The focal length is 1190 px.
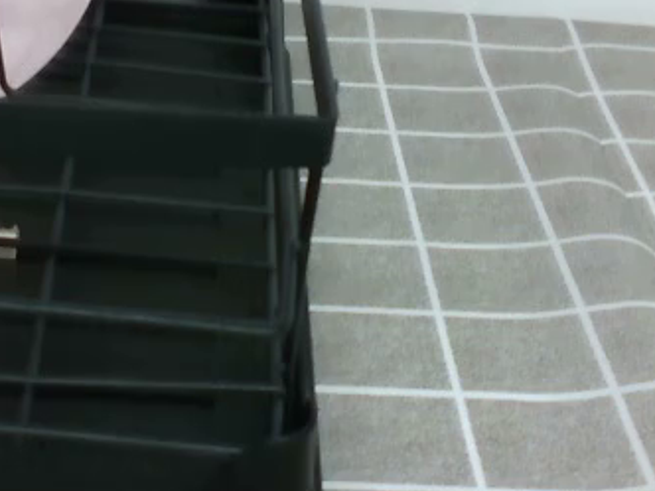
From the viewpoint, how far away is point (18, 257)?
37.6 cm

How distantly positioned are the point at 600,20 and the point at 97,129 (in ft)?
1.269

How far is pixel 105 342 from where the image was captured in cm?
34.8

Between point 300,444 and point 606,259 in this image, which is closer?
point 300,444

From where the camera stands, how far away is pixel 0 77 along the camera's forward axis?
0.401m

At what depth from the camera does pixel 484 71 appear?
0.526 meters

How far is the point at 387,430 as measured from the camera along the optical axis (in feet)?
1.097

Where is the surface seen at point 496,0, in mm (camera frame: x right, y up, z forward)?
(77, 112, 563)

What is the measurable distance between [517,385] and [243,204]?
110 millimetres

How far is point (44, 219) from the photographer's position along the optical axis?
1.257 ft

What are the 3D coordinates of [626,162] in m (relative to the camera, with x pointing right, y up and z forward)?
(0.115, 0.032, 0.474)

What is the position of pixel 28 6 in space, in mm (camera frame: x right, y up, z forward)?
(-99, 79, 392)

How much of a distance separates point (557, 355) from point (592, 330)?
0.79 inches

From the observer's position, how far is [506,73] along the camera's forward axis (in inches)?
20.72

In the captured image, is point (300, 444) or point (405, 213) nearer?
point (300, 444)

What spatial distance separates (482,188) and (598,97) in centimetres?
10.4

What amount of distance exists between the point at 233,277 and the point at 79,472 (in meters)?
0.096

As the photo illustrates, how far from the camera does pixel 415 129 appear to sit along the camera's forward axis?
18.78 inches

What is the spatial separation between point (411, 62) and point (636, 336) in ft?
0.617

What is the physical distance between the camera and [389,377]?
0.352 m
